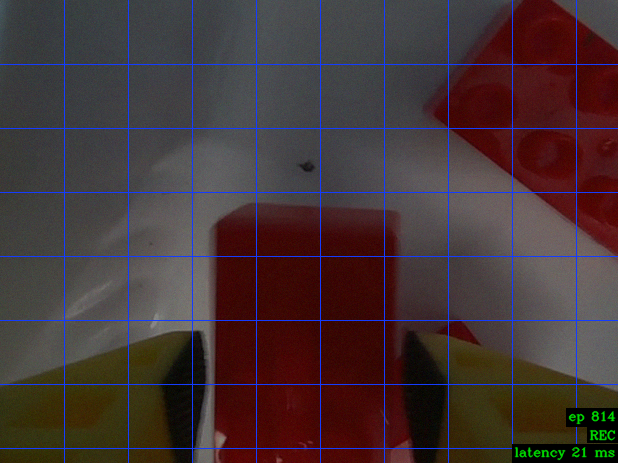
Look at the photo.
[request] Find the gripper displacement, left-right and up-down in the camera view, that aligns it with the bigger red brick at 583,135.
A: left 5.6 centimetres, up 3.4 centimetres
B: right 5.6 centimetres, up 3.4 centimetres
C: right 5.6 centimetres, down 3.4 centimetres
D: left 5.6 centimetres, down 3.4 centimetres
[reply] B
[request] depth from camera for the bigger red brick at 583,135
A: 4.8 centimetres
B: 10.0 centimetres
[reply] B
